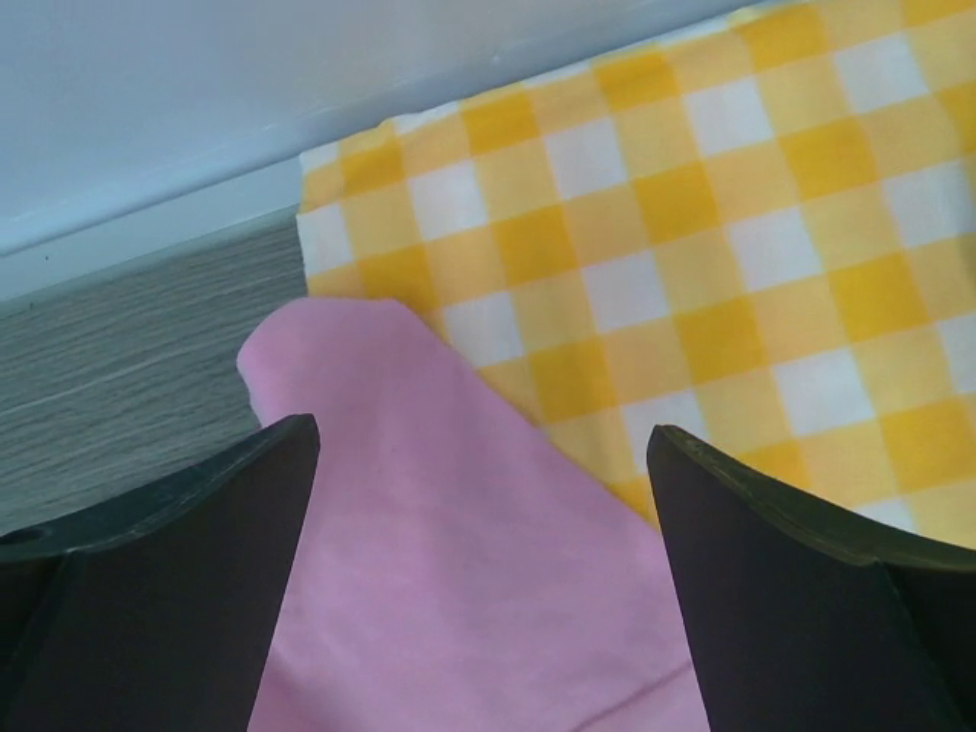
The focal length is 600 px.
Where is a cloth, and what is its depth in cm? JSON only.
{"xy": [703, 229], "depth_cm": 20.8}
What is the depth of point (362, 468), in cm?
21.6
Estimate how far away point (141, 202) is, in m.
0.26
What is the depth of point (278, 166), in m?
0.25
